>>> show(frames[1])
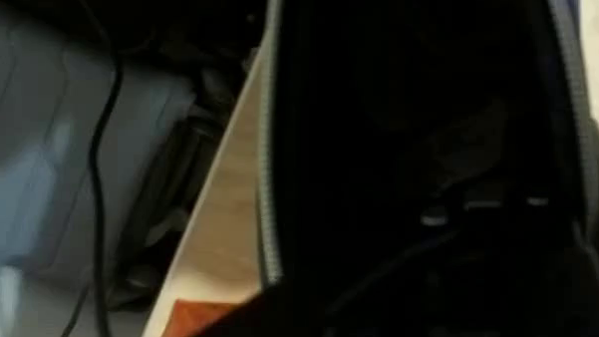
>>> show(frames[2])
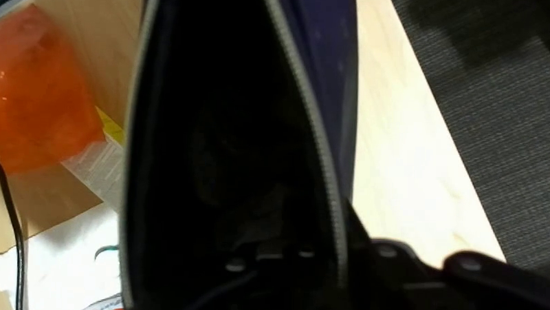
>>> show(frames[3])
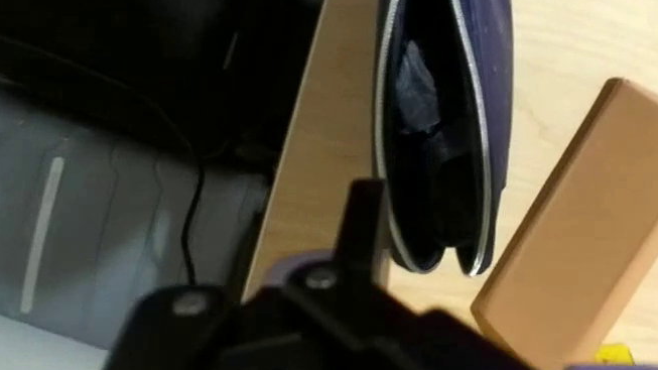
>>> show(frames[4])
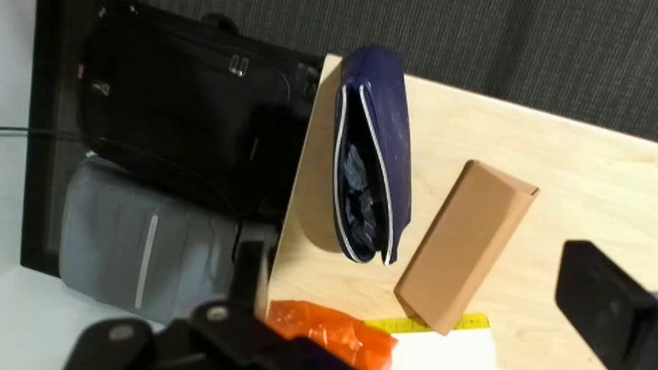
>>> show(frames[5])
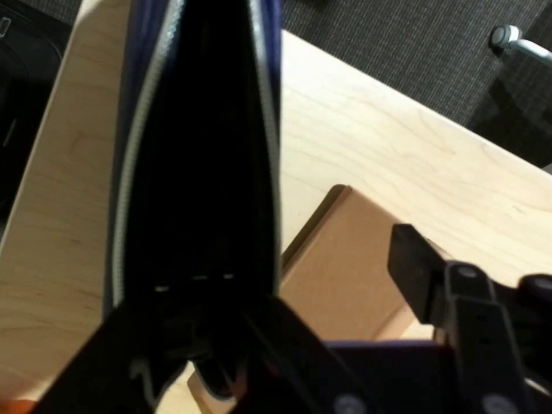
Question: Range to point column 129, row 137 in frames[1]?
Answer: 941 mm

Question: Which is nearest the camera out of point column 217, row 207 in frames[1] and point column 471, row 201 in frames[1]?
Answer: Point column 471, row 201 in frames[1]

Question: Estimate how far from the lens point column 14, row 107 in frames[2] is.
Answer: 399 mm

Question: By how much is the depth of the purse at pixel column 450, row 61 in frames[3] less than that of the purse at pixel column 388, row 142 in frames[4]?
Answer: 149 mm

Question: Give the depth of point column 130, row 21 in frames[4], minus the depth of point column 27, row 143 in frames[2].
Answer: 750 mm

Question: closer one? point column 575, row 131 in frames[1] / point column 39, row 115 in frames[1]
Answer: Point column 575, row 131 in frames[1]

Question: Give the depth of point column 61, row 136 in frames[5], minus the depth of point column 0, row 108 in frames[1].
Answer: -736 mm

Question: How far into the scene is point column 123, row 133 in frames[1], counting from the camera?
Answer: 940 mm

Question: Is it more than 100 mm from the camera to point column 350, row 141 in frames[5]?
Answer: Yes

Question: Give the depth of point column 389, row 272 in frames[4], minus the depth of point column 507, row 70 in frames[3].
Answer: 244 mm

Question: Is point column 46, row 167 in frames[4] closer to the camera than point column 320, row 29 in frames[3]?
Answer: No

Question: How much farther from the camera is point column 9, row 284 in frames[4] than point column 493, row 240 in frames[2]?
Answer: 941 mm

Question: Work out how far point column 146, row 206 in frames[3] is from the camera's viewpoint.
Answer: 1102 mm

